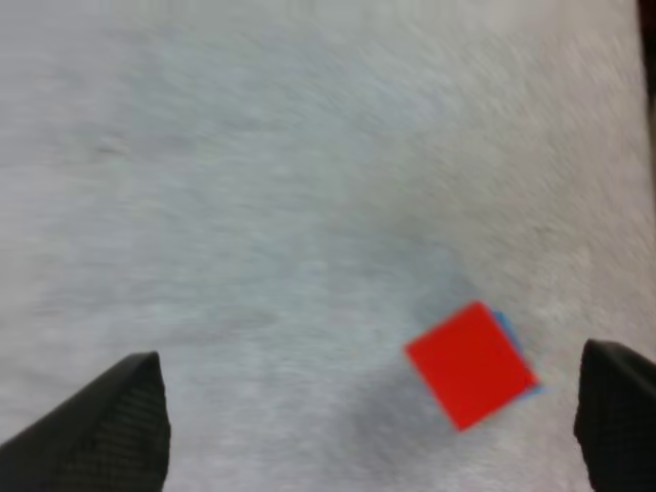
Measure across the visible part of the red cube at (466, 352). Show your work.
Physical span ~ 3.9 cm
Edges: (445, 320), (502, 406)
Span in the image = sqrt((502 - 445)**2 + (406 - 320)**2) = 103 px
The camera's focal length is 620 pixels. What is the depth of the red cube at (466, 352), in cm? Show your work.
Distance = focal length * physical span / span in the image = 620 * 3.9 / 103 = 23.5 cm
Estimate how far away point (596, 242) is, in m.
0.310
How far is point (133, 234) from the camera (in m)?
0.318
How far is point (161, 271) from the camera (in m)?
0.316
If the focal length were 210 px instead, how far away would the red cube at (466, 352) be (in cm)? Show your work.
Distance = focal length * physical span / span in the image = 210 * 3.9 / 103 = 8.0 cm
